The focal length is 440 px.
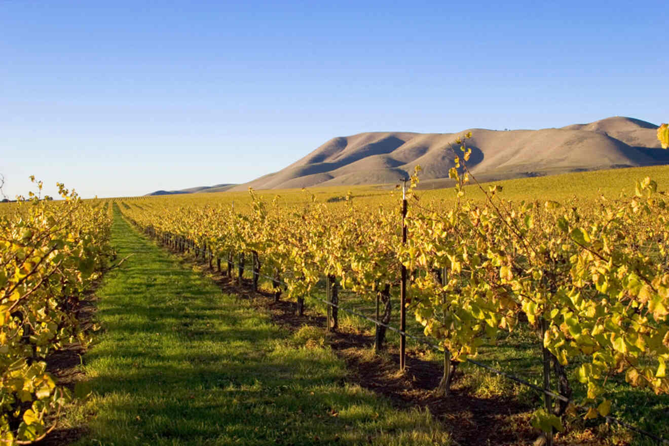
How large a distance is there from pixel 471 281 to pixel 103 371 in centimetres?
570

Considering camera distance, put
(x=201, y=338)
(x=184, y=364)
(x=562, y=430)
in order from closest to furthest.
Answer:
(x=562, y=430) → (x=184, y=364) → (x=201, y=338)

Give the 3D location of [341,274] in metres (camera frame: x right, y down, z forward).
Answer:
(0.13, 0.95, 8.12)

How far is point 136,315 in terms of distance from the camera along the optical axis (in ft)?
33.4

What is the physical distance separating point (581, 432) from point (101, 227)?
699 inches

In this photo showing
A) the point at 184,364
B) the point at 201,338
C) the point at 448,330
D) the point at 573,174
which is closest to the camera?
the point at 448,330

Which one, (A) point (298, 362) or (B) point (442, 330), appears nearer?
(B) point (442, 330)

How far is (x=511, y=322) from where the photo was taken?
411 centimetres

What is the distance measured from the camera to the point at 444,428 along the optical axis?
5.21m

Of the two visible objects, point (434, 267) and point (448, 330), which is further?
point (434, 267)

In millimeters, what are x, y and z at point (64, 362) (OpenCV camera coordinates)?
(-4706, 2422, 7715)

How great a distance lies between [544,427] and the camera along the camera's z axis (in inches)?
159

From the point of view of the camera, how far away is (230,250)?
52.6ft

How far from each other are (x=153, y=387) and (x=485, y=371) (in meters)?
4.87

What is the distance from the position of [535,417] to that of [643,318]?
167 centimetres

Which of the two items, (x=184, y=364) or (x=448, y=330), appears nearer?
(x=448, y=330)

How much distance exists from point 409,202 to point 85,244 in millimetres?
5174

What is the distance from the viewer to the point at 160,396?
5.90 meters

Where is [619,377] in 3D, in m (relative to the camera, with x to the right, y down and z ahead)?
(4.28, 2.33, 6.67)

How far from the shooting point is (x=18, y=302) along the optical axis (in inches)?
95.3

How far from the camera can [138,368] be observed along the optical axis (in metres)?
7.02

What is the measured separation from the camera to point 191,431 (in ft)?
16.4

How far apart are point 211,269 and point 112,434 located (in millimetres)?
13901
